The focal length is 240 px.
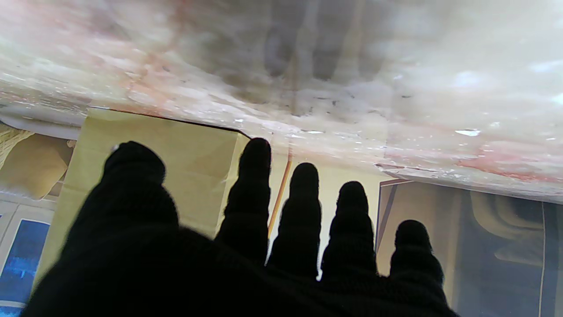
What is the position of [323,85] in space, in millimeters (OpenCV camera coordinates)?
(19, -34, 116)

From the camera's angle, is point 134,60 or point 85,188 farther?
point 85,188

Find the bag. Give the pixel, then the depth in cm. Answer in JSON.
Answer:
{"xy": [185, 176], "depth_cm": 28.4}

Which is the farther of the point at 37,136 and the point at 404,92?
the point at 37,136

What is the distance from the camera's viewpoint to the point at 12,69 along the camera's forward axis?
0.627ft

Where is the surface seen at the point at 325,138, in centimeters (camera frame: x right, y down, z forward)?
(4.3, -1.7, 24.8)

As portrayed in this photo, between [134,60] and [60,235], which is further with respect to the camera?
[60,235]

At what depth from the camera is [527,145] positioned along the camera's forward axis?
0.499 ft

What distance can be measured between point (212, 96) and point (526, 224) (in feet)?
2.307

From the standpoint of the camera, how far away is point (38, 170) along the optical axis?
2.339 ft

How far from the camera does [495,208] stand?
561mm

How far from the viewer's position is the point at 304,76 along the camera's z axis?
0.361 ft

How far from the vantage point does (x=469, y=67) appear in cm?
8.0

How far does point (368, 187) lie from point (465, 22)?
2.114 feet

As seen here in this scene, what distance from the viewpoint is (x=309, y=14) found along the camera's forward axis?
6.9 cm

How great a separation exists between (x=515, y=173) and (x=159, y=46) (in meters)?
0.354

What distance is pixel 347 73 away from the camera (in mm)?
100

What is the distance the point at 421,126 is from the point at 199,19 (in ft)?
0.451
